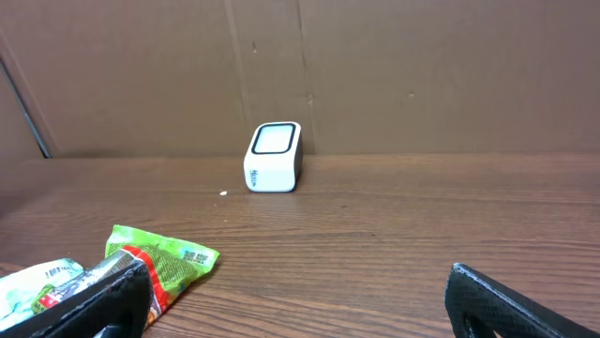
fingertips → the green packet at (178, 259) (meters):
0.31
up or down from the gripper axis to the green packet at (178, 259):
down
